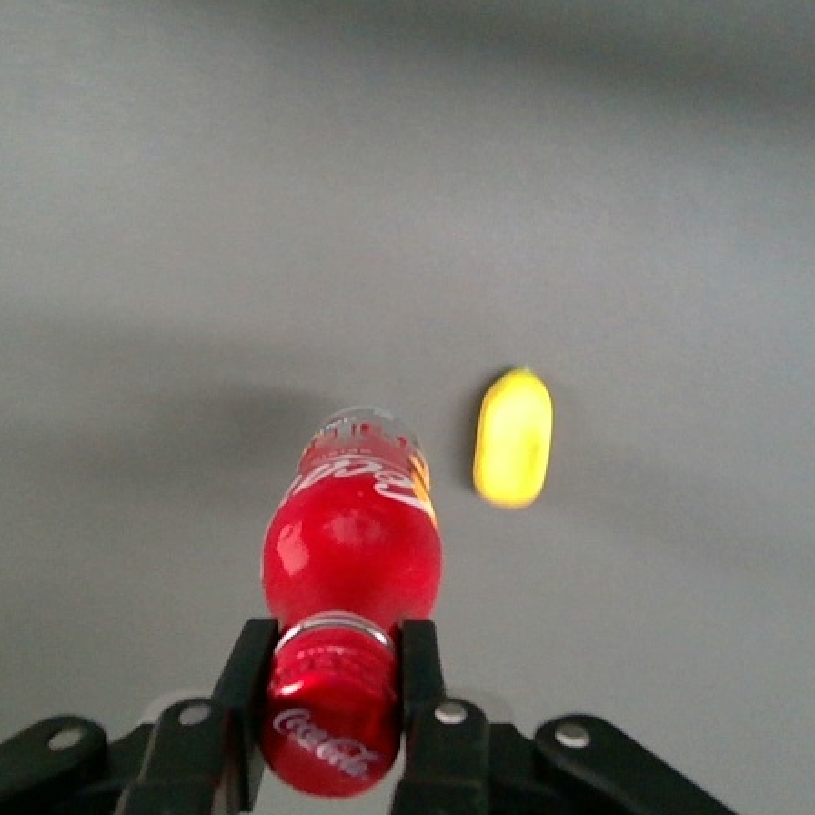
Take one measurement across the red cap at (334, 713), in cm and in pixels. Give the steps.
True span ≈ 3.1 cm
Opposite edges: (320, 795), (351, 614)
Apparent span = sqrt((351 - 320)^2 + (795 - 614)^2) = 184 px
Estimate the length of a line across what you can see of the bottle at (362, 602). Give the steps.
True span ≈ 4.1 cm
Opposite edges: (266, 601), (433, 603)
Apparent span = sqrt((433 - 266)^2 + (603 - 601)^2) = 167 px
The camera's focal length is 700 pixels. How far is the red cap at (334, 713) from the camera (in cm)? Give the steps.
Distance from the camera = focal length * true span / apparent span = 700 * 3.1 / 184 = 11.8 cm
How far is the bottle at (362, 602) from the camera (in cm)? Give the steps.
Distance from the camera = focal length * true span / apparent span = 700 * 4.1 / 167 = 17.2 cm
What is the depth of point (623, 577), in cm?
48.9
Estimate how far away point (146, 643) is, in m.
0.521
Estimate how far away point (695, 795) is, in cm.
8.9
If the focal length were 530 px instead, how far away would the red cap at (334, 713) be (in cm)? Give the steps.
Distance from the camera = focal length * true span / apparent span = 530 * 3.1 / 184 = 8.9 cm
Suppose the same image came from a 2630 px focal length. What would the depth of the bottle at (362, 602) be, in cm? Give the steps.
Distance from the camera = focal length * true span / apparent span = 2630 * 4.1 / 167 = 64.6 cm
